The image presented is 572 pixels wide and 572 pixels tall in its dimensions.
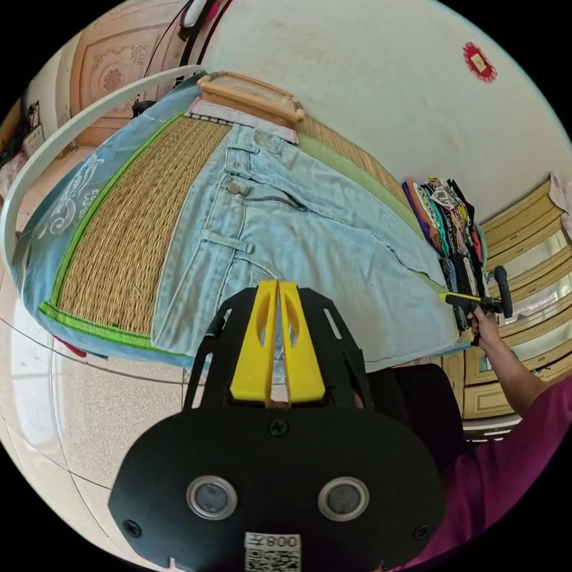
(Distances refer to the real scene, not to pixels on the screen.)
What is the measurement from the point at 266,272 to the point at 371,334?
1.104 ft

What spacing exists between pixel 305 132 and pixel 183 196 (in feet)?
2.718

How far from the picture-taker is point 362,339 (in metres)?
0.441

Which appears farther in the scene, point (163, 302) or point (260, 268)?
point (260, 268)

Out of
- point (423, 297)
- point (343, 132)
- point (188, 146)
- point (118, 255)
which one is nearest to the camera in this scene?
point (118, 255)

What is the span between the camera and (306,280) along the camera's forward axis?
0.405 meters

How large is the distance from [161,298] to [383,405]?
57.2cm

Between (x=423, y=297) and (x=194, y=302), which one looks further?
(x=423, y=297)

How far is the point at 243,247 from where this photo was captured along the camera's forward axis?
356mm

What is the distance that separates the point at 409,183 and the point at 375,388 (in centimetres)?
171.8

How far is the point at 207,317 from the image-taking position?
28.1 cm

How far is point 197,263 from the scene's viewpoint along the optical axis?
30.8 centimetres

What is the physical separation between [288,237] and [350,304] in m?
0.231

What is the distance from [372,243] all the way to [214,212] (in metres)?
0.491

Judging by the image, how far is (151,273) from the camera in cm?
26.5

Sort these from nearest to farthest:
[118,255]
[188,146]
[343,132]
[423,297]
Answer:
[118,255], [188,146], [423,297], [343,132]

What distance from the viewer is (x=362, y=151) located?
113.1 cm

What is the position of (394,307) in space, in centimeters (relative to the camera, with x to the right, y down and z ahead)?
(38.2, 7.3, 57.9)

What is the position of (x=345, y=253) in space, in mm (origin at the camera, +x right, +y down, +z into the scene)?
(176, -96, 519)

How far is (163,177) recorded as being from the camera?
333mm

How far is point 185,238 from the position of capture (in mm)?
314

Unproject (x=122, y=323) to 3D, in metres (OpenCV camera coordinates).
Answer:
(-0.256, 0.057, 0.212)
